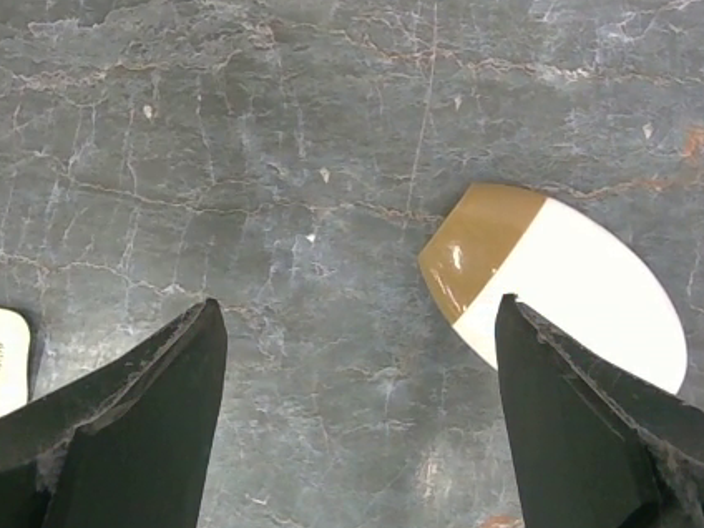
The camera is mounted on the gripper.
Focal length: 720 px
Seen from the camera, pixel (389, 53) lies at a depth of 27.3 cm.
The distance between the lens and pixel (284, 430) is 26.5 cm.
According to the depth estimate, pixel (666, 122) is 26.7 cm from the camera.
